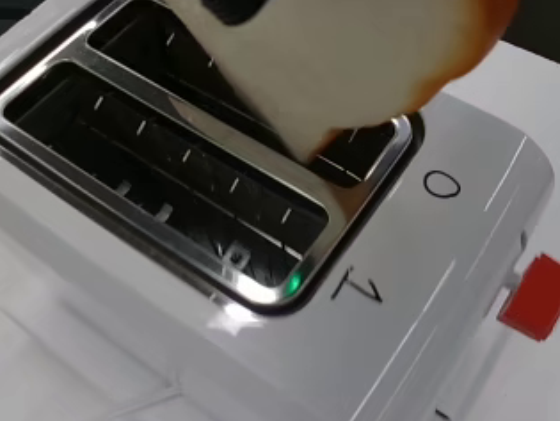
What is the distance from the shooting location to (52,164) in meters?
0.21

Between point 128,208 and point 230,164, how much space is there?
44 mm

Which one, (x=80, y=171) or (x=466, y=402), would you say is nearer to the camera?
(x=80, y=171)

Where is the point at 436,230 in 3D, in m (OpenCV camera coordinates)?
(0.054, 0.007, 0.187)

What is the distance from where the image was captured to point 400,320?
17.3 cm

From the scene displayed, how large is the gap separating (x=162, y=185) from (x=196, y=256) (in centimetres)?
8.1

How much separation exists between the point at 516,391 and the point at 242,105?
0.26m

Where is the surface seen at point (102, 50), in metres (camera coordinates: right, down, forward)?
(-0.080, -0.072, 0.246)

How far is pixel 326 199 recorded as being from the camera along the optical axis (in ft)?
0.64

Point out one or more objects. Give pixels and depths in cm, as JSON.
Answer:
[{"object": "red lever", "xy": [534, 297], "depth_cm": 21.8}]

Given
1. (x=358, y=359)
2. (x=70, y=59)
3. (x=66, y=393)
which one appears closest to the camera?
(x=358, y=359)

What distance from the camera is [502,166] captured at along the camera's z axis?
199mm

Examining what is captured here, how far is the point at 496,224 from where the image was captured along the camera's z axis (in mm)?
191

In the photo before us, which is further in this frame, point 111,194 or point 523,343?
point 523,343

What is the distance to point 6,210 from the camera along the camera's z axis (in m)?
0.20

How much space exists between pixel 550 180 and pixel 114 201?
6.38 inches

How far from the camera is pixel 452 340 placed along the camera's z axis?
0.584ft

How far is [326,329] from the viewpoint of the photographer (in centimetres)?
17.1
